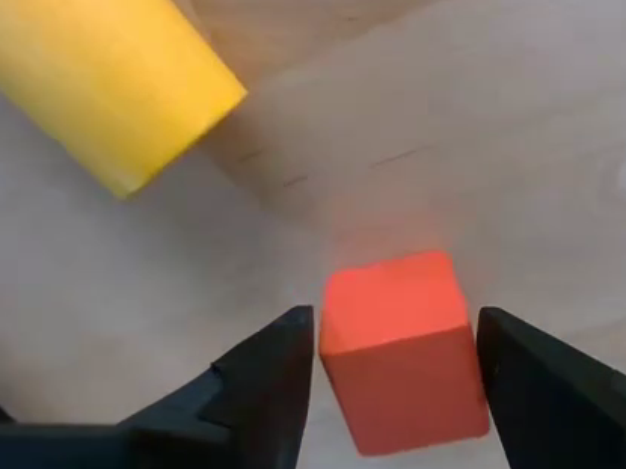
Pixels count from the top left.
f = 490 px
[request] How much should the end effector move right or left, up or down, and forward or back to get to the yellow block near (79, 36) (inches)? Positive means left and up and forward.
[reply] [2.0, 2.4, -0.8]
